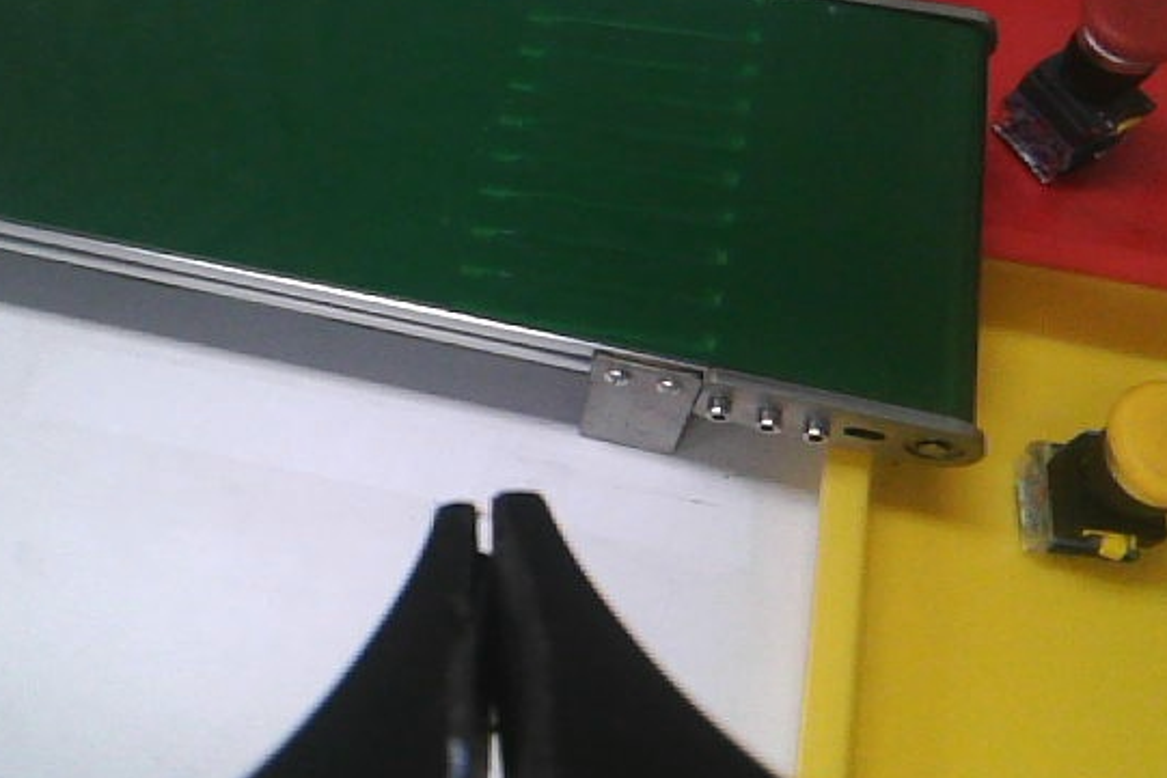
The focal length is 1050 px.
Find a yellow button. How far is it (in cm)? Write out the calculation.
Position in the image: (1142, 434)
Edge pixels: (1142, 384), (1142, 501)
Apparent size = 501 − 384 = 117 px
Physical size ≈ 3.3 cm
Depth = focal length × physical size ÷ apparent size = 1050 × 3.3 ÷ 117 = 29.6 cm
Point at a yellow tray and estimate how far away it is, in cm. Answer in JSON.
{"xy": [993, 682], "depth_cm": 33.1}
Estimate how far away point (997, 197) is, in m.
0.41
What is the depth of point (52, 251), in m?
0.34
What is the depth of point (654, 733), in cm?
7.1
